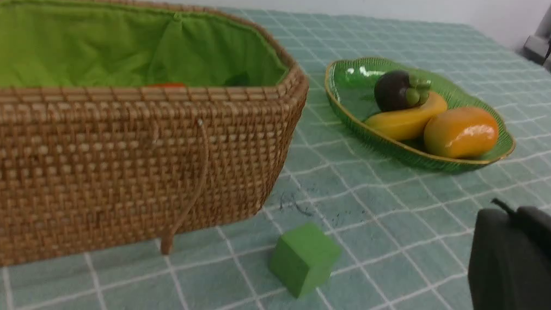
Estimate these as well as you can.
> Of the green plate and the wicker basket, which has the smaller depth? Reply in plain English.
The wicker basket is closer to the camera.
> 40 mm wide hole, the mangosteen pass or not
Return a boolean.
False
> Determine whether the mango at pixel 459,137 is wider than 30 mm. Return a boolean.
True
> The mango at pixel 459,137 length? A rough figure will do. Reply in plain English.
It comes to about 92 mm.
